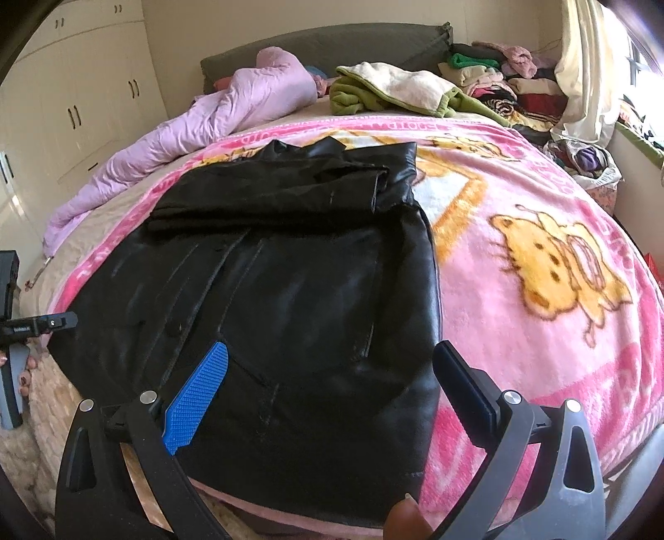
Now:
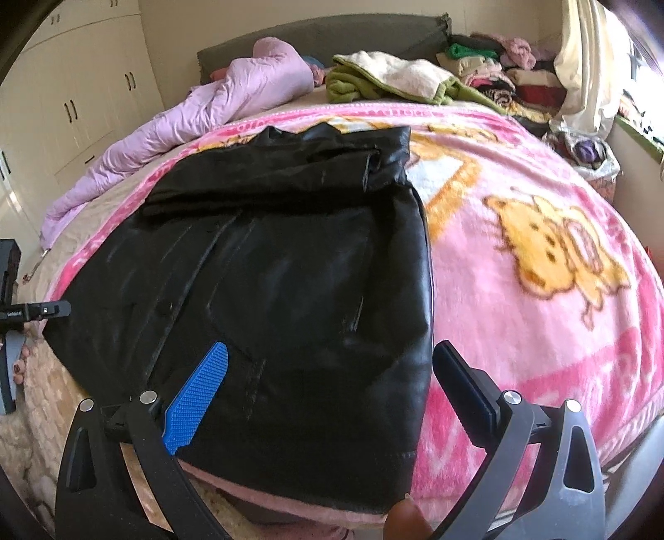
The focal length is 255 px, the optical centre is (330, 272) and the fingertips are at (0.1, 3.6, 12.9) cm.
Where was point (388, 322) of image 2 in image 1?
[398, 348]
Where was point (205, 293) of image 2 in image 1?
[215, 316]
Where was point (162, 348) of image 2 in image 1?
[172, 369]
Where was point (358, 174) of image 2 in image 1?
[367, 195]
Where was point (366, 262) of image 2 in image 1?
[376, 286]
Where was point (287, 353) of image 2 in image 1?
[300, 378]
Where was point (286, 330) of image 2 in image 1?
[298, 355]
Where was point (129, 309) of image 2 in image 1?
[137, 327]
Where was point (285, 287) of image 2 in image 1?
[296, 311]
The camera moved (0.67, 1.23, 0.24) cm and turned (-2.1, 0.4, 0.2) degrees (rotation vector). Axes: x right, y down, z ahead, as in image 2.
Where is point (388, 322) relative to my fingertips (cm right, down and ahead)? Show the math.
In image 1: (398, 348)
Lens distortion: too large to triangulate
Depth ≈ 15.8 cm
Right of the camera = (x - centre x) × depth / focal length = (388 - 330) × 15.8 / 255 = 3.6 cm
Down from the camera = (y - centre y) × depth / focal length = (322 - 272) × 15.8 / 255 = 3.1 cm
From the fingertips = (right, down, depth) - fingertips = (3.6, 3.1, 15.8) - (0.1, 3.6, 12.9) = (3.5, -0.5, 2.9) cm
Is that point where the fingertips would close? no
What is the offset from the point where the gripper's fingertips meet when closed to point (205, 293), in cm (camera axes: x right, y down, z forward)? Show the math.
In image 1: (215, 316)
Lens distortion: too large to triangulate
Depth ≈ 20.4 cm
Right of the camera ≈ -10.9 cm
Down from the camera ≈ 1.9 cm
From the fingertips = (right, down, depth) - fingertips = (-10.9, 1.9, 20.4) - (0.1, 3.6, 12.9) = (-11.0, -1.7, 7.5) cm
Is that point where the fingertips would close? no
